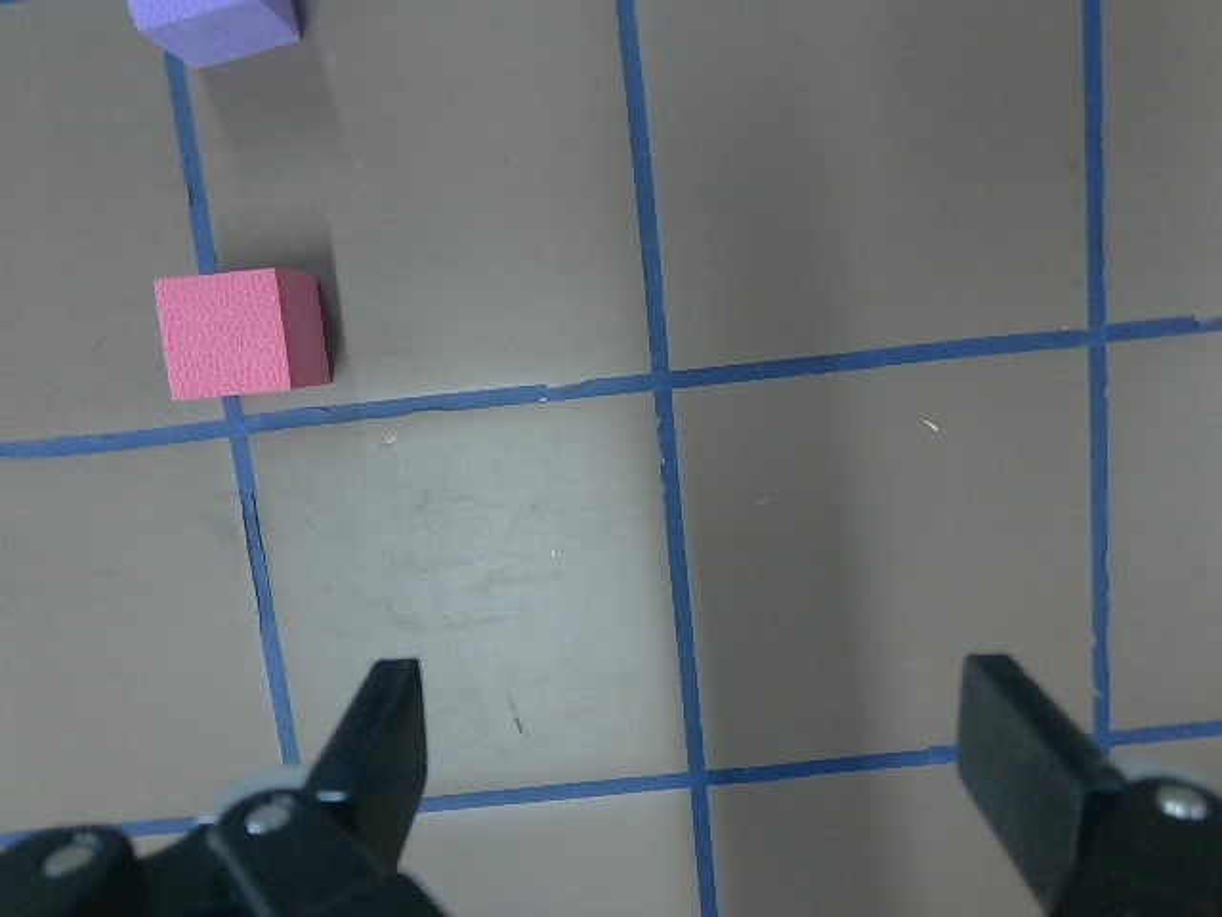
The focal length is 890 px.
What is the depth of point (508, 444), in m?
0.502
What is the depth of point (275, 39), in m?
0.460
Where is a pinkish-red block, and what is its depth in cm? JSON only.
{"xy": [241, 331], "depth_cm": 43.2}
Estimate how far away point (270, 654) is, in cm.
52.3
